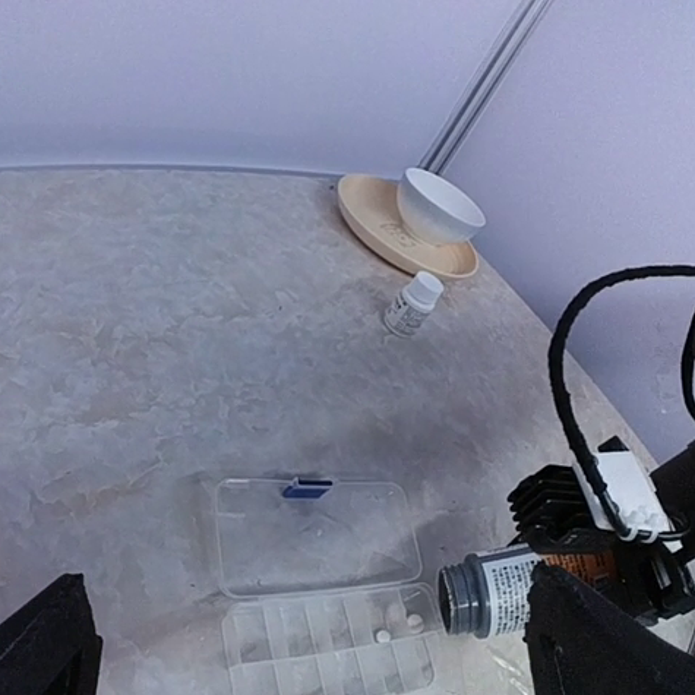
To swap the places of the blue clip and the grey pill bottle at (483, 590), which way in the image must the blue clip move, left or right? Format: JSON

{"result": "right"}

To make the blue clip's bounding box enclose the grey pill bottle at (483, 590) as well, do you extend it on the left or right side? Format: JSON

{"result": "right"}

